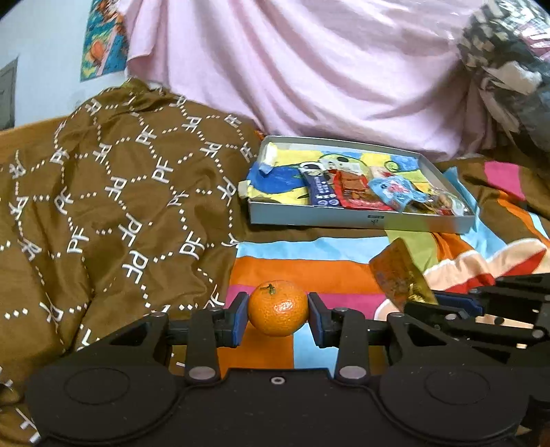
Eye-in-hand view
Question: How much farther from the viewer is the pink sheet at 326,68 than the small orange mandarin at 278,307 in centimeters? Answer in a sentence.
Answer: Depth difference is 33.7 centimetres.

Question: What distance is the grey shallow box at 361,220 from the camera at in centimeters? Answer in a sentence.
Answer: The depth is 32.3 centimetres.

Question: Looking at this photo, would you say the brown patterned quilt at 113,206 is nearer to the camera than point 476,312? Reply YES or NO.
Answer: NO

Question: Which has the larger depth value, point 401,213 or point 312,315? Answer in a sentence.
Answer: It would be point 401,213.

